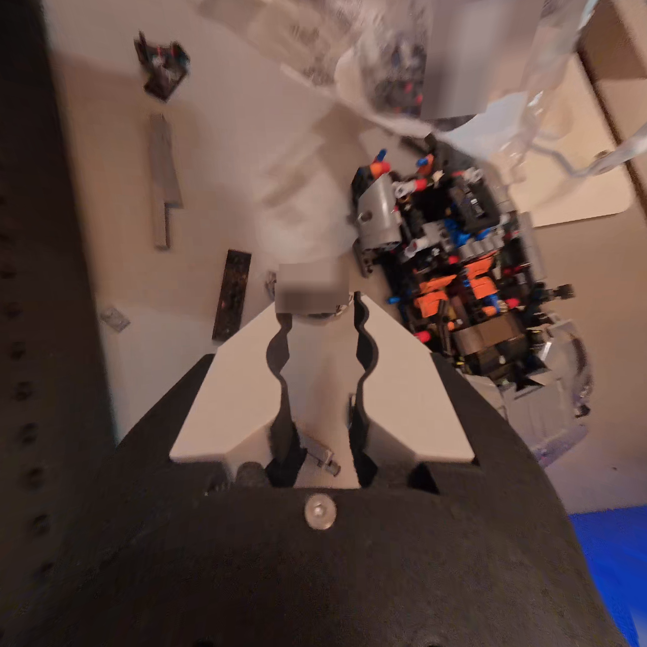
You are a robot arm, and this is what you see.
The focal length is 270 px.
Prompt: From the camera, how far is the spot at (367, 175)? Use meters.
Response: 0.199 m.

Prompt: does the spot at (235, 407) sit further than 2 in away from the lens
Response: Yes.

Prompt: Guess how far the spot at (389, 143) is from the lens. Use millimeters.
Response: 238 mm.

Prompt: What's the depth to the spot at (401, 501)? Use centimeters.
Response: 5.1 cm.

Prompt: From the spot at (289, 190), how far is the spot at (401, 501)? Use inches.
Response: 8.5 in.

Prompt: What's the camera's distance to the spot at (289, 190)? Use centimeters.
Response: 21.2 cm.

